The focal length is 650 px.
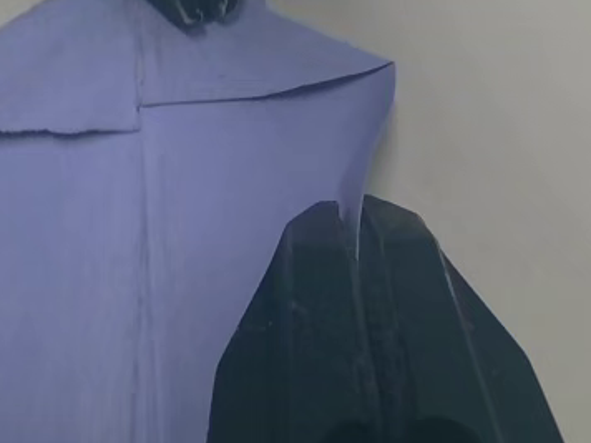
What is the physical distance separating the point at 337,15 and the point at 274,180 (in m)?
0.046

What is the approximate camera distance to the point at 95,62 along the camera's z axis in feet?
0.364

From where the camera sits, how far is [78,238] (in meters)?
0.097

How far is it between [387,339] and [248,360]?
1.4cm

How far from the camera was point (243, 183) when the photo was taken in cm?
10.5

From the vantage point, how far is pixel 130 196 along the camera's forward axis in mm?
101

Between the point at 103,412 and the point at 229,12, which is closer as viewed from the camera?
the point at 103,412

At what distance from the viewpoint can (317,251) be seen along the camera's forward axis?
2.97 inches

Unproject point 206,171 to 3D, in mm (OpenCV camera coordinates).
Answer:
(-14, -8, 104)

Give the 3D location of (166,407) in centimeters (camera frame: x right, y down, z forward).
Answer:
(-1.7, 2.5, 9.0)

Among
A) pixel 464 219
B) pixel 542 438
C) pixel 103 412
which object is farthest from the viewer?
pixel 464 219

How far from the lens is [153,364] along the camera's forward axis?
9.1cm

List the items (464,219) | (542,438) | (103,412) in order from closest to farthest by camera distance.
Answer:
(542,438)
(103,412)
(464,219)

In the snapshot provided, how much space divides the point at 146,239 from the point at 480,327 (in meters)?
0.051

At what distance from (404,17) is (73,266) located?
3.27 inches

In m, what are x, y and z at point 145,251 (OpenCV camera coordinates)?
(-0.022, 0.004, 0.097)

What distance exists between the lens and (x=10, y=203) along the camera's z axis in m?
0.097

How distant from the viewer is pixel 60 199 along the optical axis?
99 millimetres

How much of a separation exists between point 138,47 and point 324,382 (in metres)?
0.075

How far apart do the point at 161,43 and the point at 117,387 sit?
0.060 meters

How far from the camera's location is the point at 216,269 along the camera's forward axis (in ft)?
0.323

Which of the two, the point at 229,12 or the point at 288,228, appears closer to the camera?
the point at 288,228
